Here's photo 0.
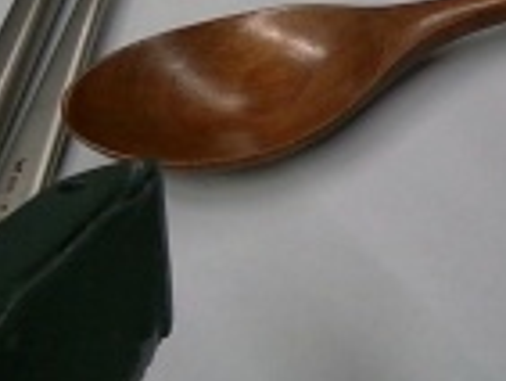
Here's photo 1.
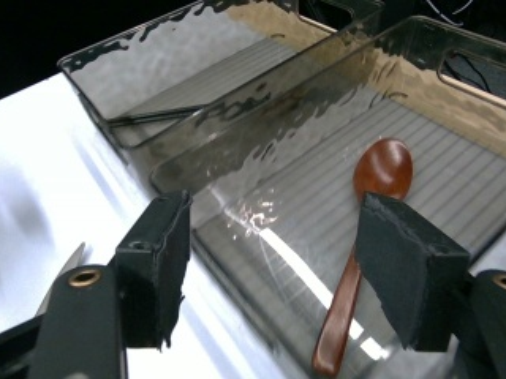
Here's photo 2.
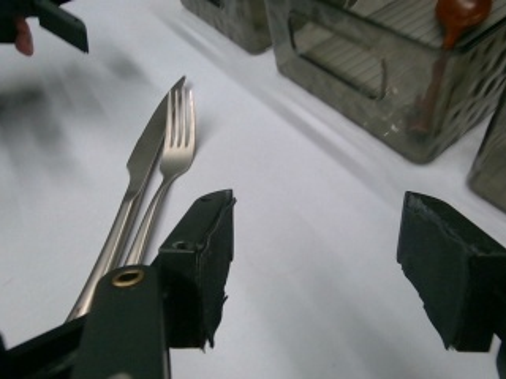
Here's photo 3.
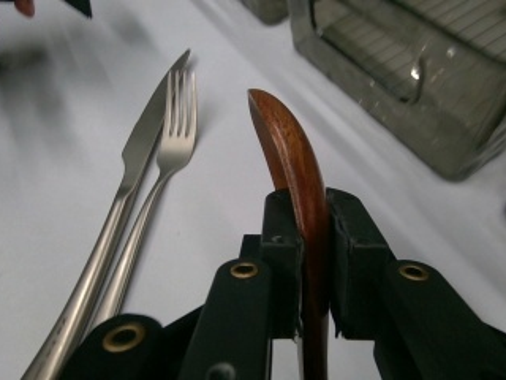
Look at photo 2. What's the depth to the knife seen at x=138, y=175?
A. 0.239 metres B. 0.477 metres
A
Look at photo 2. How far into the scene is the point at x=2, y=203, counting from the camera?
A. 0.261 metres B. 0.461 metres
A
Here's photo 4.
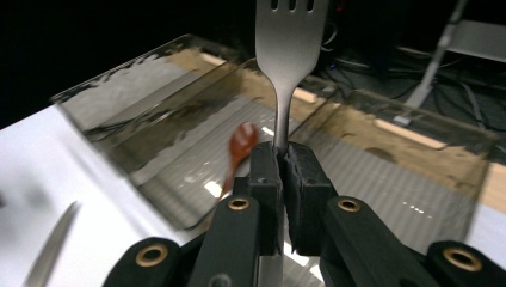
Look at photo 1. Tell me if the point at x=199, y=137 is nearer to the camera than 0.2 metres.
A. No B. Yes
A
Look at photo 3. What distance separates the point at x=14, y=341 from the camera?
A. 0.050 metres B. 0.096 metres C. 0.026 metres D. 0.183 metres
D
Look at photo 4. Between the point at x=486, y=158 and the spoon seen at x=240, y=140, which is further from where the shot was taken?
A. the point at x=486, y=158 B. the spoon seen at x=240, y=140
B
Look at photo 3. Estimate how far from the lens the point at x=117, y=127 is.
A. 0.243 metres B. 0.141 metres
A
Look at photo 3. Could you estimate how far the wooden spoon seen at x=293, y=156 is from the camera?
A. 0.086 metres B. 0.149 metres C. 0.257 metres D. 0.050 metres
A
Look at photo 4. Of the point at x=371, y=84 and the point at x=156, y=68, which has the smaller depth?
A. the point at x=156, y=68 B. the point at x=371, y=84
A
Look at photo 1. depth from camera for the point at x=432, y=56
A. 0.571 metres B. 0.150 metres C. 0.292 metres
C
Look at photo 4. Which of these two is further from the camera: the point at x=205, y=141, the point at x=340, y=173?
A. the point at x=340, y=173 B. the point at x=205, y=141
B
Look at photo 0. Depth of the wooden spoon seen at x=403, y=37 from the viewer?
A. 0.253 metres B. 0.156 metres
B
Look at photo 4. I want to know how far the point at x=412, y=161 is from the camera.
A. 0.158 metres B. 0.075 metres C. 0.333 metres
C
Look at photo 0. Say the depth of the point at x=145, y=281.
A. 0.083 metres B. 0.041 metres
A
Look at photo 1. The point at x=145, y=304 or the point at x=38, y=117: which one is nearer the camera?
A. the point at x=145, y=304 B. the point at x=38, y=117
A
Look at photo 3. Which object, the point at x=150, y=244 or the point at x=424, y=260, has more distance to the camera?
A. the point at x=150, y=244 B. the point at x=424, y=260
A
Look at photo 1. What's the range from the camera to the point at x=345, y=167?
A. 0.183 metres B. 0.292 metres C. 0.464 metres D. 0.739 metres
B
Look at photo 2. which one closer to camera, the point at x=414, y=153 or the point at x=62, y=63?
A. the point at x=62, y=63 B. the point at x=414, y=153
B
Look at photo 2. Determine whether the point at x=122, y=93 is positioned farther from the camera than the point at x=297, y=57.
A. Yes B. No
A
